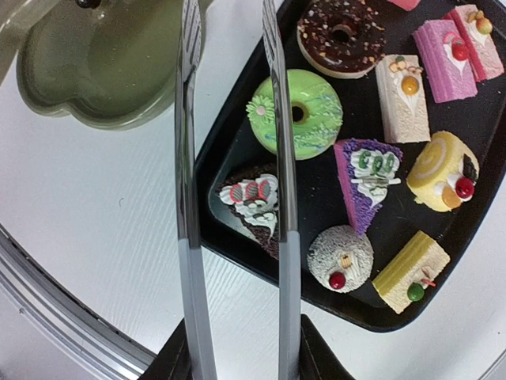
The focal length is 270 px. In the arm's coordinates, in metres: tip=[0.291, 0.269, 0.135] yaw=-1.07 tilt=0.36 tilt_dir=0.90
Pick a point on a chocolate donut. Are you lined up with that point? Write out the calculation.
Chocolate donut: pixel (341, 39)
Going straight down, the gripper lands at: (266, 241)
Error right in the picture ≈ 0.063 m
Error up in the picture ≈ 0.156 m
Picture right, in the arm's axes = (cos(yaw), sin(yaw)) = (cos(-1.07), sin(-1.07)) = (0.480, -0.877)
Picture up, in the arm's axes = (-sin(yaw), cos(yaw)) = (0.877, 0.480)
Move = error right * picture right + error up * picture up = 0.063 * (0.480, -0.877) + 0.156 * (0.877, 0.480) = (0.167, 0.020) m
Target = tip + move = (0.291, 0.269) + (0.167, 0.020) = (0.458, 0.289) m
Length of the move = sqrt(0.167^2 + 0.020^2) = 0.168 m
Lined up (within 0.02 m)? 0.168 >= 0.02, so no
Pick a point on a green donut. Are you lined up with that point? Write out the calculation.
Green donut: pixel (317, 127)
Going straight down, the gripper lands at: (266, 241)
Error right in the picture ≈ 0.036 m
Error up in the picture ≈ 0.083 m
Picture right, in the arm's axes = (cos(yaw), sin(yaw)) = (cos(-1.07), sin(-1.07)) = (0.480, -0.877)
Picture up, in the arm's axes = (-sin(yaw), cos(yaw)) = (0.877, 0.480)
Move = error right * picture right + error up * picture up = 0.036 * (0.480, -0.877) + 0.083 * (0.877, 0.480) = (0.090, 0.008) m
Target = tip + move = (0.291, 0.269) + (0.090, 0.008) = (0.381, 0.277) m
Length of the move = sqrt(0.090^2 + 0.008^2) = 0.090 m
Lined up (within 0.02 m)? 0.090 >= 0.02, so no
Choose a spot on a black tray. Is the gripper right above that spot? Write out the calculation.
Black tray: pixel (477, 119)
Going straight down, the gripper lands at: (266, 241)
Error right in the picture ≈ 0.199 m
Error up in the picture ≈ 0.102 m
Picture right, in the arm's axes = (cos(yaw), sin(yaw)) = (cos(-1.07), sin(-1.07)) = (0.480, -0.877)
Picture up, in the arm's axes = (-sin(yaw), cos(yaw)) = (0.877, 0.480)
Move = error right * picture right + error up * picture up = 0.199 * (0.480, -0.877) + 0.102 * (0.877, 0.480) = (0.185, -0.126) m
Target = tip + move = (0.291, 0.269) + (0.185, -0.126) = (0.476, 0.143) m
Length of the move = sqrt(0.185^2 + (-0.126)^2) = 0.224 m
Lined up (within 0.02 m)? 0.224 >= 0.02, so no
